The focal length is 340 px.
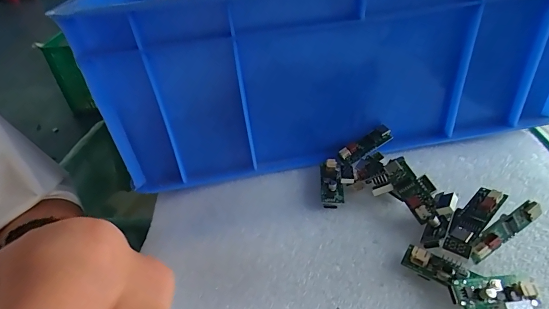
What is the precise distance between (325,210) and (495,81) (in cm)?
16.7

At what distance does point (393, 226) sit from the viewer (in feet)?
0.648

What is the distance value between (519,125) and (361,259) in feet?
0.578

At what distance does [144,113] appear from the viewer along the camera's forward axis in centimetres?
21.6

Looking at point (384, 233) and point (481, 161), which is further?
point (481, 161)

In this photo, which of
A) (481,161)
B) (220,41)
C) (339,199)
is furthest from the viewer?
(481,161)

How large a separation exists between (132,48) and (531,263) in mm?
235

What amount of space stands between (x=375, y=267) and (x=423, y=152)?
11.4cm

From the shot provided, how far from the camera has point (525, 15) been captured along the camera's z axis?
20.9cm

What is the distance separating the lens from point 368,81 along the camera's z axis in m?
0.306

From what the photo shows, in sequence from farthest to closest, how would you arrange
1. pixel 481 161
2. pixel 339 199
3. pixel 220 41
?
pixel 481 161
pixel 339 199
pixel 220 41

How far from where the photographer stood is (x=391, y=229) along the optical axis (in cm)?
19.6

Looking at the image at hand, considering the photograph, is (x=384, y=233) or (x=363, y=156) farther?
(x=363, y=156)

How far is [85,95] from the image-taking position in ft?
6.837

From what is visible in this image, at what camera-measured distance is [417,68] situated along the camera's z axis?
0.925 feet

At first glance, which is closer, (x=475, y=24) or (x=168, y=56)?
(x=168, y=56)

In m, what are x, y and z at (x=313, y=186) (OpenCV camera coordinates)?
(0.026, 0.021, 0.231)

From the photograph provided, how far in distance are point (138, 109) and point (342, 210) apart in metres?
0.141

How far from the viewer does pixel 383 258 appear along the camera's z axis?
18.0 centimetres

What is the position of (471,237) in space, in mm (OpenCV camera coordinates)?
(97, 41, 170)

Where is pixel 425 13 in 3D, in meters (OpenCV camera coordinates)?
(0.090, -0.084, 0.205)

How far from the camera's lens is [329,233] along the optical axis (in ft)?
0.645

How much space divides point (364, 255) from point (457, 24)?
0.160m
